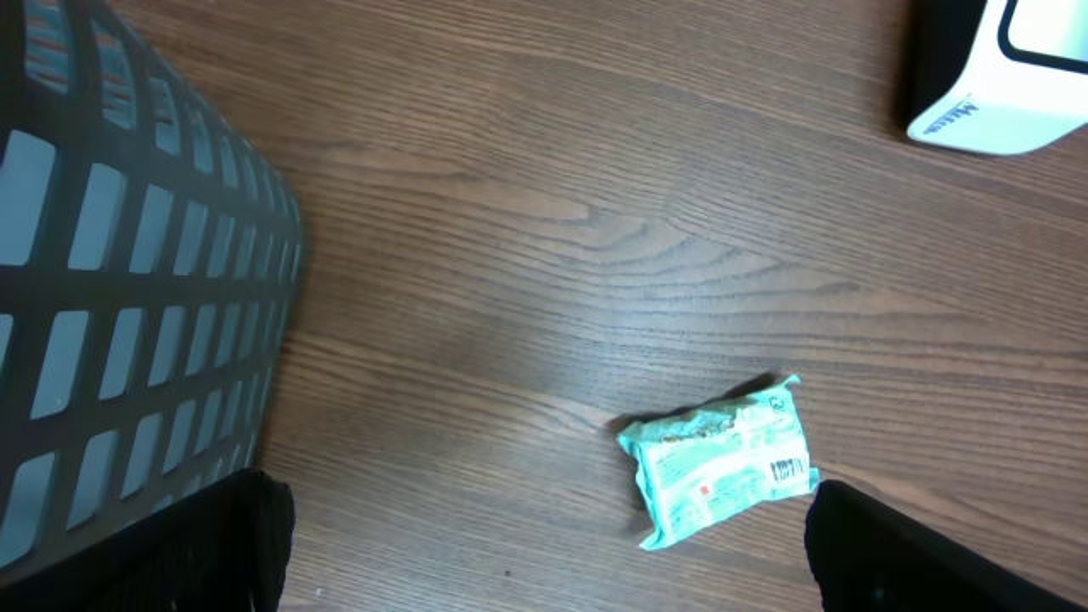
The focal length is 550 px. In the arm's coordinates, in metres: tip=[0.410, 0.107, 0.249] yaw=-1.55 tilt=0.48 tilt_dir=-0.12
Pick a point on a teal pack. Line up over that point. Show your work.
Teal pack: pixel (723, 453)
Spot straight below the gripper: (513, 369)
Gap right in the image ~ 0.127 m
Gap up in the image ~ -0.049 m
Image right, in the arm's axes = (cos(yaw), sin(yaw)) = (cos(-1.55), sin(-1.55)) = (0.021, -1.000)
Image up, in the arm's axes = (-sin(yaw), cos(yaw)) = (1.000, 0.021)
Move = gap right * image right + gap up * image up = 0.127 * (0.021, -1.000) + (-0.049) * (1.000, 0.021) = (-0.046, -0.128) m
New position = tip + move = (0.410, 0.107) + (-0.046, -0.128) = (0.364, -0.021) m
Distance to move = sqrt((-0.046)**2 + (-0.128)**2) = 0.136 m
Lined up to begin with (within 0.02 m)? 0.136 >= 0.02, so no
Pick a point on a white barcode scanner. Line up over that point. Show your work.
White barcode scanner: pixel (998, 101)
Spot straight below the gripper: (513, 369)
Gap right in the image ~ 0.271 m
Gap up in the image ~ 0.156 m
Image right, in the arm's axes = (cos(yaw), sin(yaw)) = (cos(-1.55), sin(-1.55)) = (0.021, -1.000)
Image up, in the arm's axes = (-sin(yaw), cos(yaw)) = (1.000, 0.021)
Move = gap right * image right + gap up * image up = 0.271 * (0.021, -1.000) + 0.156 * (1.000, 0.021) = (0.162, -0.268) m
New position = tip + move = (0.410, 0.107) + (0.162, -0.268) = (0.572, -0.161) m
Distance to move = sqrt(0.162**2 + (-0.268)**2) = 0.313 m
Lined up to begin with (within 0.02 m)? 0.313 >= 0.02, so no
